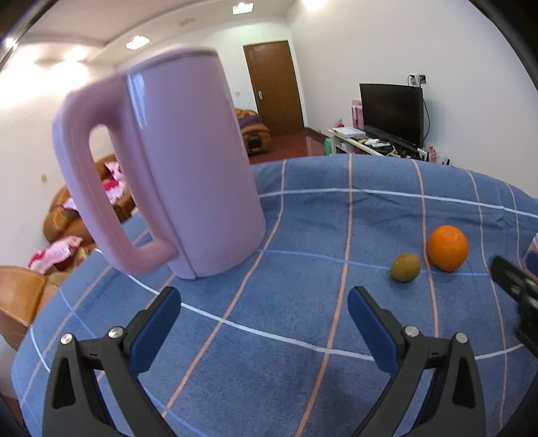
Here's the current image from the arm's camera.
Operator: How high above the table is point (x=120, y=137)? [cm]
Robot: Relative to the table, the height of point (x=120, y=137) is 15.4 centimetres.
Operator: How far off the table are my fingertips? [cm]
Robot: The fingertips are 4.3 centimetres off the table.
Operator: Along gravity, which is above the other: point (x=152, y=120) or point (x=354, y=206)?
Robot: The one that's higher is point (x=152, y=120).
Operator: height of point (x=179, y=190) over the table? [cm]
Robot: Relative to the table, the height of point (x=179, y=190) is 9.4 centimetres.
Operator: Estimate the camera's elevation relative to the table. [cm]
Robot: The camera is 14.6 centimetres above the table.
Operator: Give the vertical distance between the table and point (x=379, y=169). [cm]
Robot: Relative to the table, the height of point (x=379, y=169) is 5.7 centimetres.
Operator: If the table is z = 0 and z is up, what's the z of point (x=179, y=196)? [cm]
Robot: Point (x=179, y=196) is 8.9 centimetres above the table.
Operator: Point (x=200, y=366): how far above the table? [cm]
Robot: Relative to the table, the height of point (x=200, y=366) is 0.0 centimetres.
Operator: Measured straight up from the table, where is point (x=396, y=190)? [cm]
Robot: Relative to the table, the height of point (x=396, y=190) is 4.2 centimetres.
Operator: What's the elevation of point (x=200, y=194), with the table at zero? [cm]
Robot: Relative to the table, the height of point (x=200, y=194) is 8.4 centimetres.
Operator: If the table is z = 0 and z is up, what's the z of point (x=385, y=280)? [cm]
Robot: Relative to the table, the height of point (x=385, y=280) is 0.0 centimetres.
